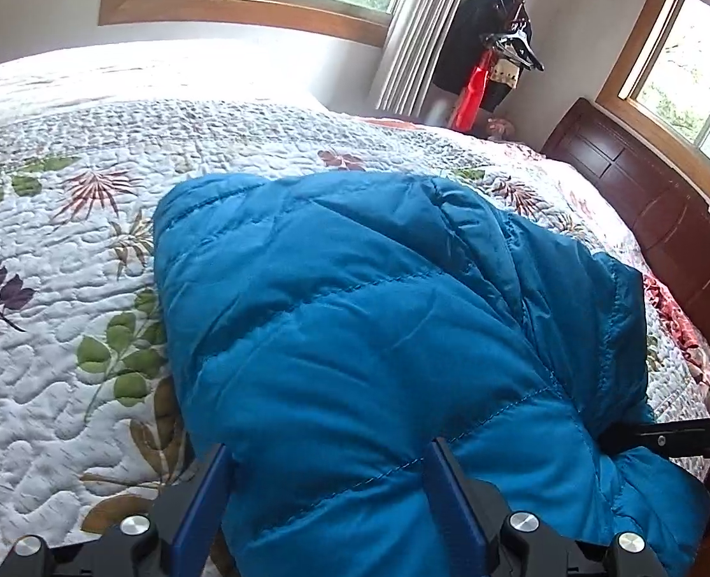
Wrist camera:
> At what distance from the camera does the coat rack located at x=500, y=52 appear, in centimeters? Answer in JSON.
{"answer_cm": 187}
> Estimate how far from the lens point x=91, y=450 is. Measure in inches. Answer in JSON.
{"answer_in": 6}
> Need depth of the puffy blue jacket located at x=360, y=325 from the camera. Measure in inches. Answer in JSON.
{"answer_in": 5}
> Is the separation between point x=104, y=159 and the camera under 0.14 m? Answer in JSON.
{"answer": false}
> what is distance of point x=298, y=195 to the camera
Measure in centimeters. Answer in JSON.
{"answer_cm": 19}
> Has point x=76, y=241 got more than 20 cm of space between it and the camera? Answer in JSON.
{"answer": true}
